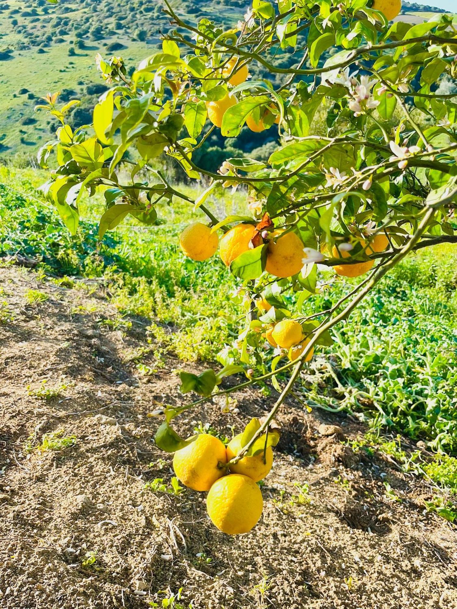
Q: Is it point (359, 6) or the ripe lemon at (234, 503) that's closer to the camera?
A: the ripe lemon at (234, 503)
Q: Estimate the distance from the camera to point (281, 247). A rough figure will do.
A: 78 cm
Q: At what distance from the camera does point (339, 84) appear? A rough figure will do.
A: 84 cm
Q: What's the camera's distance to point (274, 250)? A rough figure will do.
A: 78 cm
